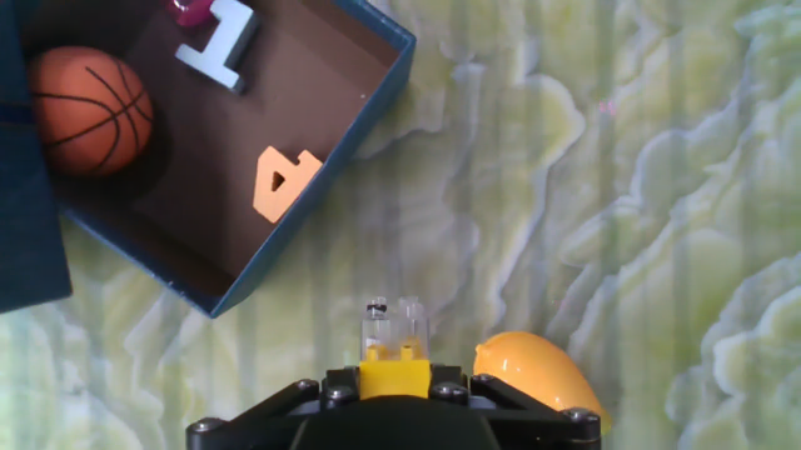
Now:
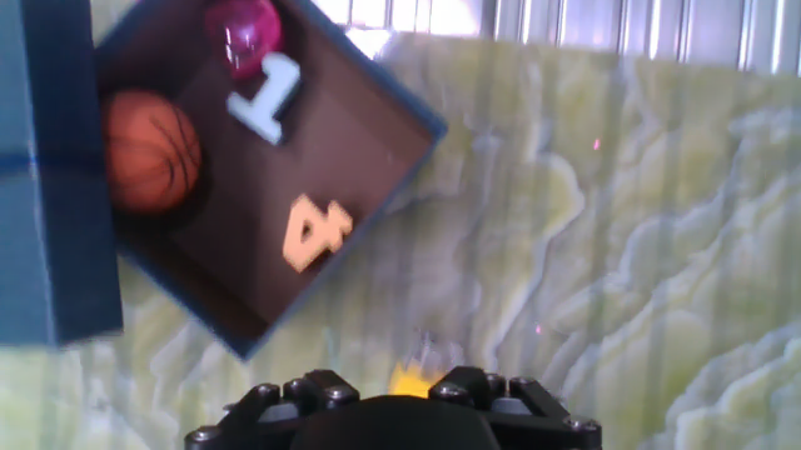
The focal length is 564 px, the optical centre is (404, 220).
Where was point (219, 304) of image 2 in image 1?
[187, 268]
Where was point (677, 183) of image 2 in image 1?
[685, 90]
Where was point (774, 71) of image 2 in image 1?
out of view
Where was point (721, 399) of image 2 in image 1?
[761, 322]
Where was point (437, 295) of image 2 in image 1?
[431, 242]
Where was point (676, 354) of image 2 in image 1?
[704, 280]
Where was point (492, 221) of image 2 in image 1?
[483, 154]
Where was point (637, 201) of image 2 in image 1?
[642, 115]
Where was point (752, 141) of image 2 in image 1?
[764, 38]
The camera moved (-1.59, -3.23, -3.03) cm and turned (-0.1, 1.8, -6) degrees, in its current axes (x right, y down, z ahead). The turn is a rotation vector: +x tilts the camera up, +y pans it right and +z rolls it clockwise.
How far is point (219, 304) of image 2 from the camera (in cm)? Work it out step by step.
Same point in image 1: (187, 268)
Lens distortion: small
With the camera's turn undone = (187, 268) rotated by (0.1, -1.8, 6) degrees = (163, 243)
Parallax in y = 243 - 304 = -61 px
Pixels from centre = 243 - 220 = 23 px
Depth = (focal length × move down - pixels from centre × move ahead) / parallax = (564 × (-3.23) - 23 × (-3.03)) / (-61) = (-1821.72 - (-69.69)) / (-61) = -1752.03 / (-61) = 28.7 cm
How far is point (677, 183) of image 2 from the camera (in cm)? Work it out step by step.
Same point in image 1: (685, 90)
Lens distortion: small
With the camera's turn undone = (685, 90) rotated by (0.1, -1.8, 6) degrees = (675, 120)
Parallax in y = 120 - 183 = -63 px
Pixels from centre = 120 - 220 = -100 px
Depth = (focal length × move down - pixels from centre × move ahead) / parallax = (564 × (-3.23) - (-100) × (-3.03)) / (-63) = (-1821.72 - 303) / (-63) = -2124.72 / (-63) = 33.7 cm
